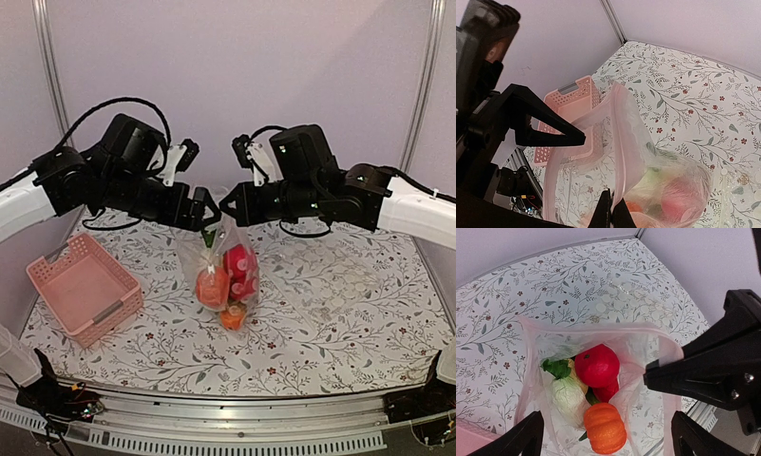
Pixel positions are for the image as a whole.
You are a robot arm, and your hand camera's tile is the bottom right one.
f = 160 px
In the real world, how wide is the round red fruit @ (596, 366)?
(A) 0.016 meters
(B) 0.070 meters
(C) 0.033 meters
(B) 0.070 meters
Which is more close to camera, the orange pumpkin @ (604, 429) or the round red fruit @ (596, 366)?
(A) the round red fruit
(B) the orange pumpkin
(B) the orange pumpkin
